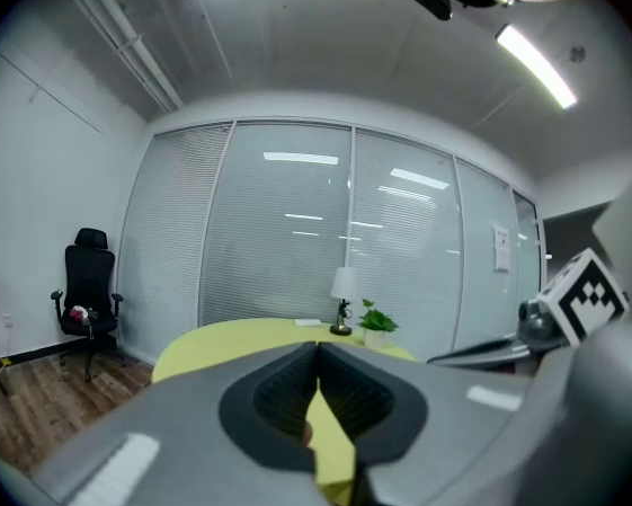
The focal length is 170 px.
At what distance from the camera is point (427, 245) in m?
1.250

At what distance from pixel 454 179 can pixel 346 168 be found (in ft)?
3.675

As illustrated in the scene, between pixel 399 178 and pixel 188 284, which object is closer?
pixel 188 284

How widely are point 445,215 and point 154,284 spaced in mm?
2606

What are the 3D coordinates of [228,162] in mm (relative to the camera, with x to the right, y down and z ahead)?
(-738, -770, 1248)

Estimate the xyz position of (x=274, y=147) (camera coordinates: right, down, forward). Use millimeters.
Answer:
(-346, -897, 1281)

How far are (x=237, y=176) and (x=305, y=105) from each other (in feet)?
3.210

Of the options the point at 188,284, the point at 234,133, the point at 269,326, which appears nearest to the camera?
the point at 269,326

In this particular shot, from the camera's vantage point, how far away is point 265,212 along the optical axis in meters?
1.219

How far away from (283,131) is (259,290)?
135.6 centimetres

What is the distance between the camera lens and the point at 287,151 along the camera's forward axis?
1.281 m

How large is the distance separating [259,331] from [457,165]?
2278mm

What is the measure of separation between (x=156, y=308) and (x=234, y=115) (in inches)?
76.13

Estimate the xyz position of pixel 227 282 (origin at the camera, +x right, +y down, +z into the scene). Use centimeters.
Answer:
(-65.6, 21.5, 115.1)

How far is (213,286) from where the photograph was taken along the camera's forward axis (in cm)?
114.2

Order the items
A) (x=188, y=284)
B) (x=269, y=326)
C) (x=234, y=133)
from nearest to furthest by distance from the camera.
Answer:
(x=269, y=326), (x=188, y=284), (x=234, y=133)

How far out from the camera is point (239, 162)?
1252 mm

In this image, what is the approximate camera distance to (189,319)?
110.1 cm

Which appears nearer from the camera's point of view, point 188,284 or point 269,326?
point 269,326

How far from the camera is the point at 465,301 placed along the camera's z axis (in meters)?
1.212

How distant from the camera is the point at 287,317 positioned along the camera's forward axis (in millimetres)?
1149

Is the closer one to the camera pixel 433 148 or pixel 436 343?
pixel 436 343

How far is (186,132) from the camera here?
4.162 ft
